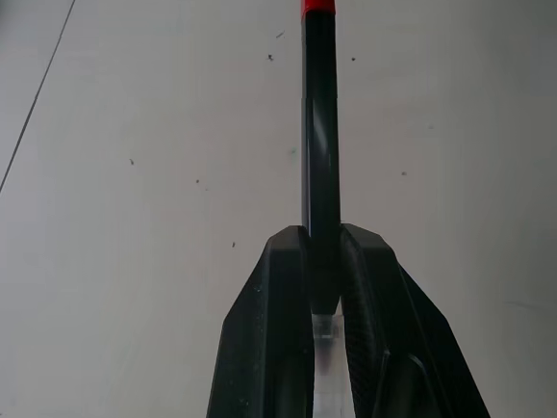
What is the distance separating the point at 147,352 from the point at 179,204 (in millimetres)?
66

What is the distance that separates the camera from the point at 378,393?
0.203 feet

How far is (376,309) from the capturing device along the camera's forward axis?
0.065 m

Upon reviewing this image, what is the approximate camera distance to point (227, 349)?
63 mm

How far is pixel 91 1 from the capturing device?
11.84 inches

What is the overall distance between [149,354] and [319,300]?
0.087 m

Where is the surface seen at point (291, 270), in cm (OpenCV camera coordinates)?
(0.2, 1.2, 7.2)

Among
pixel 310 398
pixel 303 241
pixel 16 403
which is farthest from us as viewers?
pixel 16 403

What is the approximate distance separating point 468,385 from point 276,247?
0.041 meters

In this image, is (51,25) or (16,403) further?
(51,25)

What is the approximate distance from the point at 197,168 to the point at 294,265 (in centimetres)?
12.5

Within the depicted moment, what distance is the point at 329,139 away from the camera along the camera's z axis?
0.317ft

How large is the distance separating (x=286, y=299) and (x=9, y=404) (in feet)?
0.502

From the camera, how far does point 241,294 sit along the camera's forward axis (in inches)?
2.82

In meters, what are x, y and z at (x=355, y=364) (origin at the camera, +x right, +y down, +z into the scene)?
(0.015, 0.031, 0.075)

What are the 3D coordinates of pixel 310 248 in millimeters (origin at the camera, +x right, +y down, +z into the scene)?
(8, 10, 93)

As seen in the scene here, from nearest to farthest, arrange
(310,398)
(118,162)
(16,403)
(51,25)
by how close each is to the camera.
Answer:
(310,398) < (16,403) < (118,162) < (51,25)

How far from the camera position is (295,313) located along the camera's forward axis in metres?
0.064

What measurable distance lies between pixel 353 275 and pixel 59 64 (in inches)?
11.13

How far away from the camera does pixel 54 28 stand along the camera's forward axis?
29.1cm

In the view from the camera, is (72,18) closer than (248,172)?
No

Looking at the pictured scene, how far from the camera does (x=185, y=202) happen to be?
178 millimetres

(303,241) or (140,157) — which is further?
(140,157)
